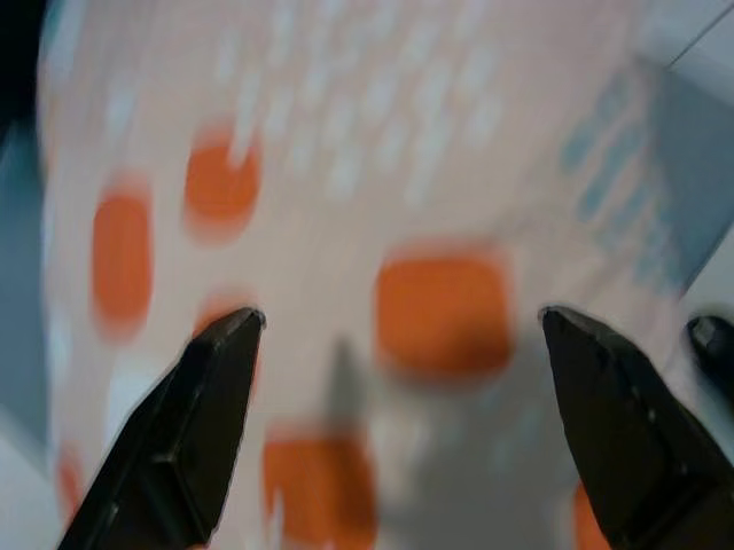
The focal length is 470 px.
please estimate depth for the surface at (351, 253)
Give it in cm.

Roughly 17.7 centimetres

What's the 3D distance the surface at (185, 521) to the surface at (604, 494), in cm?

Roughly 7.3 centimetres

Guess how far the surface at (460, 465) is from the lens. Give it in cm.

Roughly 16.1 centimetres

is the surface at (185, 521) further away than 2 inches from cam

Yes

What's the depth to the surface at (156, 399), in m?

Roughly 0.076 metres

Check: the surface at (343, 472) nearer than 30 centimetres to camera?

Yes

